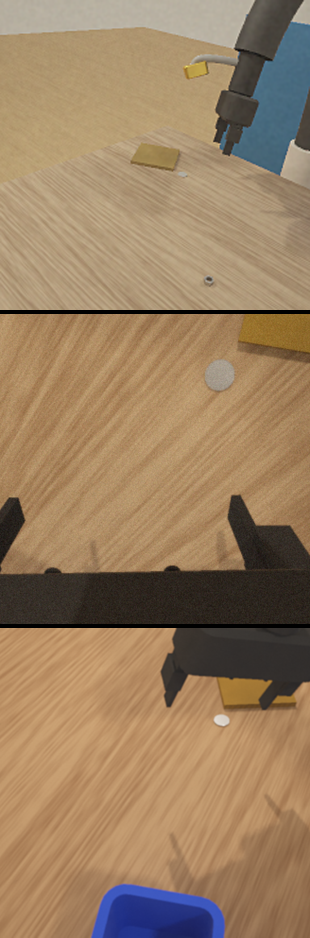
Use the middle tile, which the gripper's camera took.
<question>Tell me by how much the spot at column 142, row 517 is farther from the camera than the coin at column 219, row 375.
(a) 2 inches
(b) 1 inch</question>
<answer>a</answer>
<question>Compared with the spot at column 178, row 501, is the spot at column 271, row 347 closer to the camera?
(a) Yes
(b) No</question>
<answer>a</answer>
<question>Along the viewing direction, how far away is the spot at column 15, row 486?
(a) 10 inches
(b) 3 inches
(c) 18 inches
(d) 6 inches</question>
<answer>a</answer>
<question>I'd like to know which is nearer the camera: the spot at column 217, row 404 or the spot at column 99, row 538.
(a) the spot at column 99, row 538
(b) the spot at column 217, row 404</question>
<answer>b</answer>
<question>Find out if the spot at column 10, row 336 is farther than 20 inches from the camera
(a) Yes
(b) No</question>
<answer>b</answer>
